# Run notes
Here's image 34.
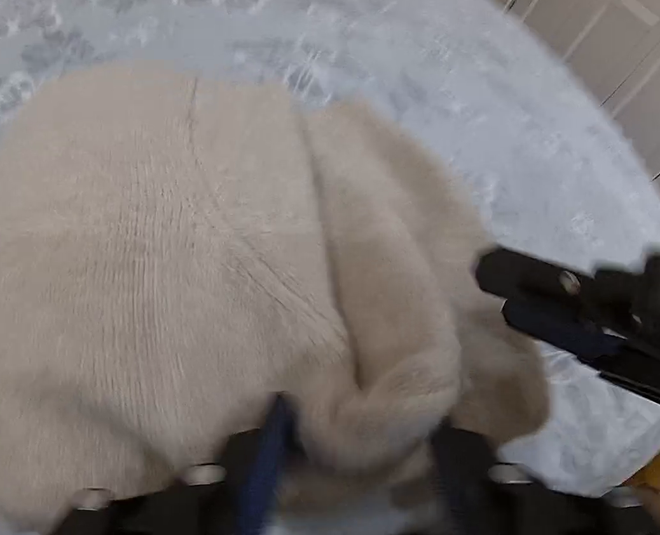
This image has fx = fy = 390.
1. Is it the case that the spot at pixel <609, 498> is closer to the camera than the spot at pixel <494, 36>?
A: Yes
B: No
A
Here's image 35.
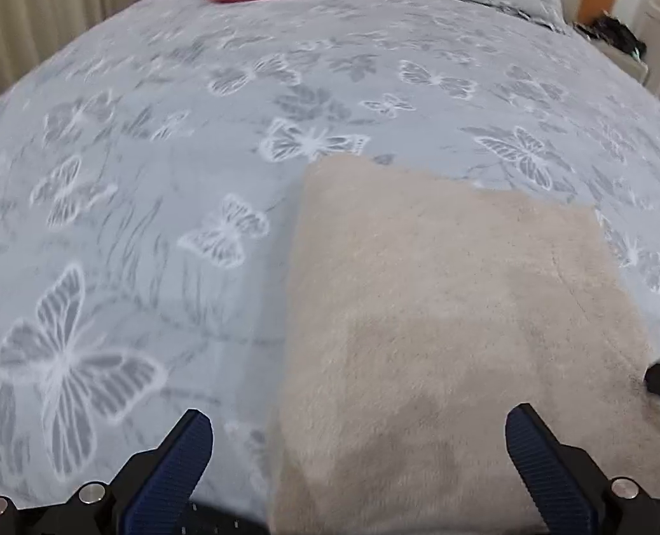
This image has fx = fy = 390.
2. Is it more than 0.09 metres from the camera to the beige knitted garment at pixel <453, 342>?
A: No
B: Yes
B
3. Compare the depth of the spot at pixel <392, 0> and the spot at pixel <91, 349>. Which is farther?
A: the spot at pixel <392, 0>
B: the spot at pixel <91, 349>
A
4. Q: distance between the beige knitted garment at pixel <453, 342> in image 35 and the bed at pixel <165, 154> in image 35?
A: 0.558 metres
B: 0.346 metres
B
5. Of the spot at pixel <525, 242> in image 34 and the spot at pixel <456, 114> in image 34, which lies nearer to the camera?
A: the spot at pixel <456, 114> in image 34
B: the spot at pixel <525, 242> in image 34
B
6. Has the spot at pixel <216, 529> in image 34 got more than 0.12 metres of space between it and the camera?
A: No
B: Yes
A
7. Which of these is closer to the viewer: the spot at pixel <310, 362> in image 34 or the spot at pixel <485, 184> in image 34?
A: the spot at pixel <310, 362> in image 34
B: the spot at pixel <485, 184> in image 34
A
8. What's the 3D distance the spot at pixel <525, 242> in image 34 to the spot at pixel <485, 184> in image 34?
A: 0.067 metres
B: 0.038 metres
A
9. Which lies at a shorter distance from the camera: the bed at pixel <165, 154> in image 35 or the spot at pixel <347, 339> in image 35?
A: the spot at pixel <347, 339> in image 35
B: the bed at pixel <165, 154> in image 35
A
